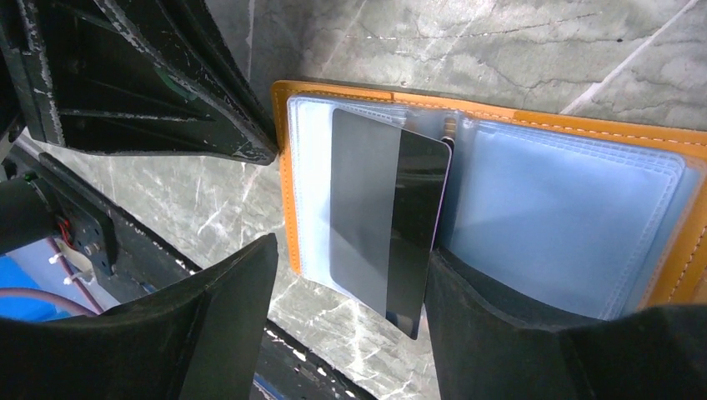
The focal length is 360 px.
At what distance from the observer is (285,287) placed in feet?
0.725

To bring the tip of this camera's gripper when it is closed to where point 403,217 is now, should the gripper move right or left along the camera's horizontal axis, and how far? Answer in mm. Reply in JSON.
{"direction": "right", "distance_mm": 22}

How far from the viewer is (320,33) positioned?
0.144 meters

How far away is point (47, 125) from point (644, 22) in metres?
0.182

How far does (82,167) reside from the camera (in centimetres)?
31.2

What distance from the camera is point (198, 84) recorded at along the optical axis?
0.121m

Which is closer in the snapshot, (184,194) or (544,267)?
(544,267)

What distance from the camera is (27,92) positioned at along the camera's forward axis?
0.351ft

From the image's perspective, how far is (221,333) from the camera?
9.1 cm

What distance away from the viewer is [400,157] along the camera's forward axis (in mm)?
130

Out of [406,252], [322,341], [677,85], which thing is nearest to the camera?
[677,85]

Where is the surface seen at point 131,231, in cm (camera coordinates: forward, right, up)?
(30.4, -19.3, -2.8)

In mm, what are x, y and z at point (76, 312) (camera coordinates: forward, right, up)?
(289, -229, -93)

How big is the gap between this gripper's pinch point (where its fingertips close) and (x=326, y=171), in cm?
3.2

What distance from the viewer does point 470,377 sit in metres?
0.081

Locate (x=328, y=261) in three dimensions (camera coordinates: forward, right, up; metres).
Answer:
(0.176, -0.015, -0.031)

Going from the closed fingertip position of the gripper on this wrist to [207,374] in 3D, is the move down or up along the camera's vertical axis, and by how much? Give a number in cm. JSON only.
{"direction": "down", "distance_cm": 2.2}

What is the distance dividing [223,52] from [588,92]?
125mm

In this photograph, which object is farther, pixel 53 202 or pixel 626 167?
pixel 53 202

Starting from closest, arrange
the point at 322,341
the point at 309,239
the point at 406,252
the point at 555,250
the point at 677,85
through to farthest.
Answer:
the point at 677,85, the point at 555,250, the point at 406,252, the point at 309,239, the point at 322,341

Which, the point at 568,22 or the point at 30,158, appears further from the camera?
the point at 30,158

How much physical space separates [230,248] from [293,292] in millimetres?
54

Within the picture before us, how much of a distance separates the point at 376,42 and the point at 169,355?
11.7cm

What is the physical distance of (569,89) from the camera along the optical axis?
10.8 cm

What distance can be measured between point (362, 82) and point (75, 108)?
0.325 feet

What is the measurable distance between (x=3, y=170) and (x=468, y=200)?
1.660 ft

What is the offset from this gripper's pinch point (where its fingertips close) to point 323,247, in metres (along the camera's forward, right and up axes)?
(0.026, -0.012, -0.005)
